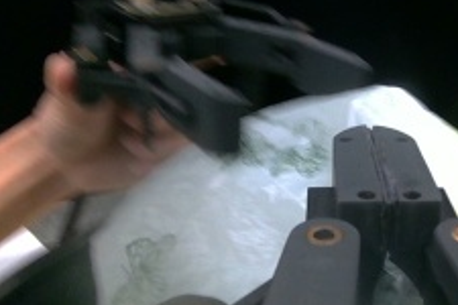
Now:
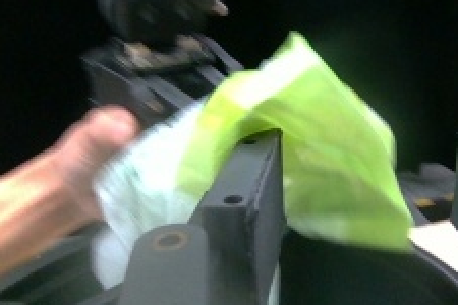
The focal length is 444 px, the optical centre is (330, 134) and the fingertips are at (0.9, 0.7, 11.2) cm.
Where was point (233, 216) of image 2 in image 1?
[321, 277]
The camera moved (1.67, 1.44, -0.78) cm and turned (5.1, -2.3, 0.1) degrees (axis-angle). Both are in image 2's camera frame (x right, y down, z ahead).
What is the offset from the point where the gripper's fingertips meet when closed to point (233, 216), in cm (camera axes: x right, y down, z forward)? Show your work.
Same point in image 1: (321, 277)
Lens distortion: small
Without the rotation = (321, 277) rotated by (-5.1, 2.3, -0.1) degrees = (339, 322)
Parallax in x = 339 - 233 = 106 px
Pixels from centre = 339 - 330 = 9 px
Depth = (focal length × move right - pixels from centre × move ahead) / parallax = (444 × 1.67 - 9 × (-0.78)) / 106 = (741.48 - (-7.02)) / 106 = 748.5 / 106 = 7.1 cm
Right of the camera = (x - centre x) × depth / focal length = (233 - 330) × 7.1 / 444 = -1.6 cm
Down from the camera = (y - centre y) × depth / focal length = (216 - 134) × 7.1 / 444 = 1.3 cm
From the fingertips = (right, down, depth) - fingertips = (-1.6, 1.3, 7.1) - (0.9, 0.7, 11.2) = (-2.5, 0.6, -4.1) cm
Between the fingers? maybe
